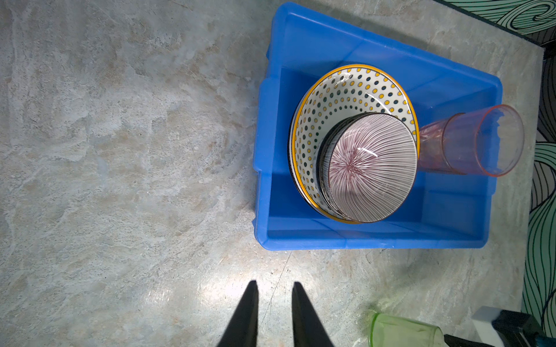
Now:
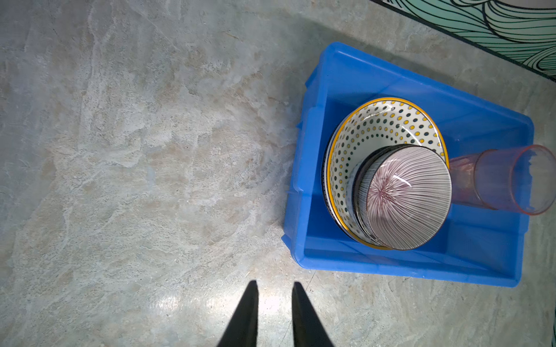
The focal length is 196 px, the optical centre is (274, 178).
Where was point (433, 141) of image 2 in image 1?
[403, 109]
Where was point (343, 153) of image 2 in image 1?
[310, 129]
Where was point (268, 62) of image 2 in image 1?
[225, 33]
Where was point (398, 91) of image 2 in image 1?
[363, 56]
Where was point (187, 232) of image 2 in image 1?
[151, 225]
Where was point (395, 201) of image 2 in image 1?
[364, 174]
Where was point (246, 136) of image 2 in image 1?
[207, 118]
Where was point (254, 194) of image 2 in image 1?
[221, 179]
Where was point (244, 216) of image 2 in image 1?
[212, 203]
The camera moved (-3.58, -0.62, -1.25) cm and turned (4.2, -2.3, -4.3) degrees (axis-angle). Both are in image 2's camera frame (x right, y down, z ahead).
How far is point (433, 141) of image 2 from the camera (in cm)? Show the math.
Match in image 1: (403, 109)
Lens distortion: small
With the camera's turn undone = (403, 109) rotated by (-4.2, 2.3, 4.3) degrees = (416, 133)
Shift in x = 416 − 433 = -17 px
Pixels from centre = 416 − 274 = 142 px
Depth = (focal length × move right − pixels from centre × move ahead) ÷ shift = (196 × (-3.58) − 142 × (-1.25)) ÷ (-17) = (-701.68 − (-177.5)) ÷ (-17) = -524.18 ÷ (-17) = 30.8 cm
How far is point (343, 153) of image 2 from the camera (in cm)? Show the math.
Match in image 1: (310, 129)
Lens distortion: small
With the camera's turn undone = (310, 129) rotated by (-4.2, 2.3, 4.3) degrees = (321, 147)
Shift in x = 321 − 343 = -22 px
Pixels from centre = 321 − 274 = 47 px
Depth = (focal length × move right − pixels from centre × move ahead) ÷ shift = (196 × (-3.58) − 47 × (-1.25)) ÷ (-22) = (-701.68 − (-58.75)) ÷ (-22) = -642.93 ÷ (-22) = 29.2 cm
